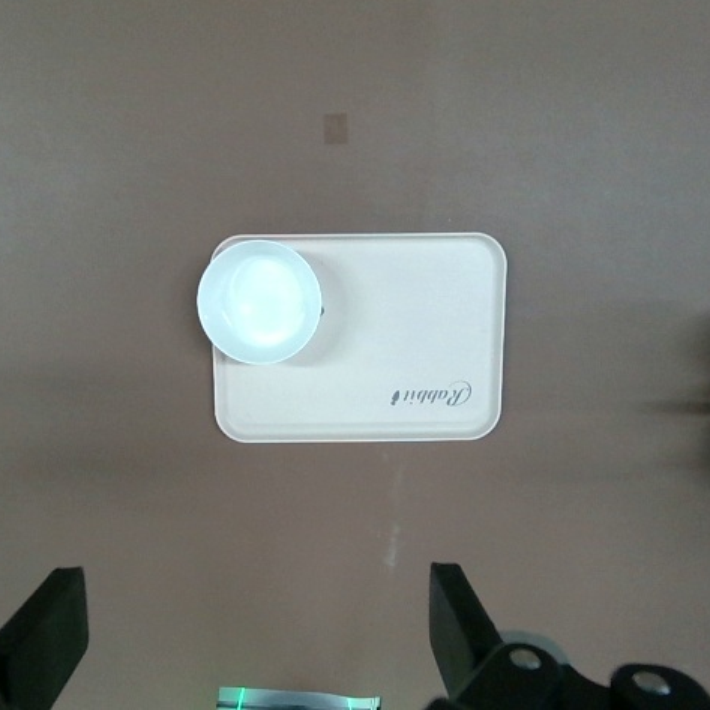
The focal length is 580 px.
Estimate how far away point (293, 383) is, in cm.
62.4
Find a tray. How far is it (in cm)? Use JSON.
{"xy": [413, 350], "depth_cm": 61.8}
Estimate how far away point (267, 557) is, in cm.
65.6
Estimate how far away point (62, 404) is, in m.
0.629
